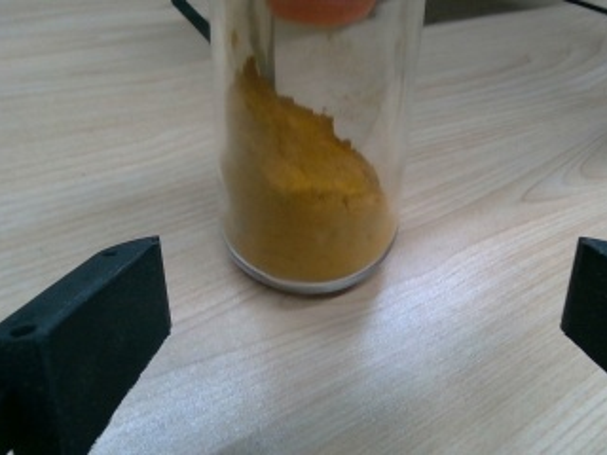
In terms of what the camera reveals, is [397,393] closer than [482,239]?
Yes

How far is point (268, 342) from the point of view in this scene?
14.7 cm

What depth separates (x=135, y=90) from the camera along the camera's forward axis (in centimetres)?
26.7

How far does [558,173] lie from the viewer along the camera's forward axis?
22.2cm

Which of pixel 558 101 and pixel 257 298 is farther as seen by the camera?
pixel 558 101

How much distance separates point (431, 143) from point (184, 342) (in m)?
0.173

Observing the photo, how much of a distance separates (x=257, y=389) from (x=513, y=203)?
153 mm

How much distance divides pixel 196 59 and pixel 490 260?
0.244 metres

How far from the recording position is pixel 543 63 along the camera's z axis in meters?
0.328

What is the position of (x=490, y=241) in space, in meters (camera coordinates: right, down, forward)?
(0.085, 0.006, 0.183)

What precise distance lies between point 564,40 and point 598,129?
16.3cm

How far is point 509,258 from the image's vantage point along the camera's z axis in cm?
17.6

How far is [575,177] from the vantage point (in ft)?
0.720

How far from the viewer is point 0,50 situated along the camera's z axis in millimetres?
288

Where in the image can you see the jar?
(308, 150)

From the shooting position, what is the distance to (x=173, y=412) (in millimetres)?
129

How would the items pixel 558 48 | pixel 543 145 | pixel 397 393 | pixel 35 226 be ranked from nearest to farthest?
pixel 397 393 < pixel 35 226 < pixel 543 145 < pixel 558 48

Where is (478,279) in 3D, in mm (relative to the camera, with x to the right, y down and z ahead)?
(73, 22, 168)
